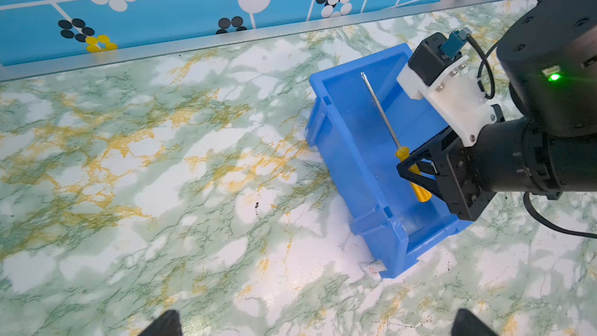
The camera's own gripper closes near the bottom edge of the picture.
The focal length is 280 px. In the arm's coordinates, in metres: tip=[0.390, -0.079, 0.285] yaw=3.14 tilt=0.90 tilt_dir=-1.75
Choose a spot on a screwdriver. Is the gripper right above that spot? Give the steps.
Screwdriver: pixel (423, 195)
Spot straight below the gripper: (260, 306)
Gap right in the picture ≈ 0.166 m
Gap up in the picture ≈ 0.107 m
Picture right, in the arm's axes = (cos(yaw), sin(yaw)) = (cos(3.14), sin(3.14)) = (-1.000, 0.002)
Picture up, in the arm's axes = (-sin(yaw), cos(yaw)) = (-0.002, -1.000)
Move = gap right × picture right + gap up × picture up = 0.166 × (-1.000, 0.002) + 0.107 × (-0.002, -1.000) = (-0.166, -0.107) m
Target = tip + move = (0.390, -0.079) + (-0.166, -0.107) = (0.224, -0.186) m
Distance to move = √((-0.166)² + (-0.107)²) = 0.197 m
Lined up (within 0.02 m)? 0.197 ≥ 0.02, so no
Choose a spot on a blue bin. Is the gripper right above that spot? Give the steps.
Blue bin: pixel (415, 222)
Spot straight below the gripper: (260, 306)
Gap right in the picture ≈ 0.221 m
Gap up in the picture ≈ 0.106 m
Picture right, in the arm's axes = (cos(yaw), sin(yaw)) = (cos(3.14), sin(3.14)) = (-1.000, 0.002)
Picture up, in the arm's axes = (-sin(yaw), cos(yaw)) = (-0.002, -1.000)
Move = gap right × picture right + gap up × picture up = 0.221 × (-1.000, 0.002) + 0.106 × (-0.002, -1.000) = (-0.221, -0.106) m
Target = tip + move = (0.390, -0.079) + (-0.221, -0.106) = (0.169, -0.185) m
Distance to move = √((-0.221)² + (-0.106)²) = 0.245 m
Lined up (within 0.02 m)? 0.245 ≥ 0.02, so no
